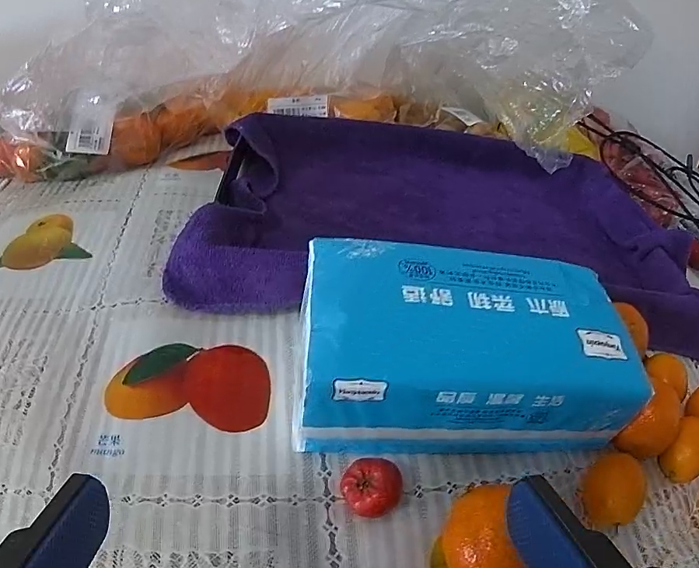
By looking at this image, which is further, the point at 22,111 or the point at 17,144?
the point at 17,144

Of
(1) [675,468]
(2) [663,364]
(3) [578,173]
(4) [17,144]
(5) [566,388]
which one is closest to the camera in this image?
(5) [566,388]

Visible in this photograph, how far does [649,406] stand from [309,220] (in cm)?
24.3

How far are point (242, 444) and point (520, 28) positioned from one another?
0.34 metres

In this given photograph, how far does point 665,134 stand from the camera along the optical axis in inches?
23.34

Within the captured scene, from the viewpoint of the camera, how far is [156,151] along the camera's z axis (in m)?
0.39

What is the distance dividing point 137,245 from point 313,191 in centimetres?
13.8

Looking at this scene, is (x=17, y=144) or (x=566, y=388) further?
(x=17, y=144)

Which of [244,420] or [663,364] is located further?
[663,364]

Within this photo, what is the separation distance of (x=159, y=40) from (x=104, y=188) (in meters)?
0.13

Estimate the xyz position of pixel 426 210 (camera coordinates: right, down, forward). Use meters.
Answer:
(0.059, -0.056, 0.360)

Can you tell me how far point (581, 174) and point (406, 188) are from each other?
0.18 metres

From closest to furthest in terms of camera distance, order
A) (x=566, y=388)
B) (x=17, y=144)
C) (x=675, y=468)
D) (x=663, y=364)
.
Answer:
(x=566, y=388) → (x=675, y=468) → (x=663, y=364) → (x=17, y=144)

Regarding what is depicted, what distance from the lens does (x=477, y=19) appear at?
34.0 centimetres

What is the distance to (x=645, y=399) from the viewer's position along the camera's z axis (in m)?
0.18

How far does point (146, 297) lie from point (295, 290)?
0.09m

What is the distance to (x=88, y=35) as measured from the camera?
0.922 ft

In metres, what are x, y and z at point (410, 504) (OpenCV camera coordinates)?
(0.027, 0.092, 0.185)

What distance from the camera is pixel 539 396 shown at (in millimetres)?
175

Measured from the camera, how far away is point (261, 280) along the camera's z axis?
9.66 inches

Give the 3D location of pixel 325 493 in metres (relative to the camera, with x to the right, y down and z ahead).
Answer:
(-0.009, 0.087, 0.185)

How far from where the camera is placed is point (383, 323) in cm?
18.2

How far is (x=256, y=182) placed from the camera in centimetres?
35.1
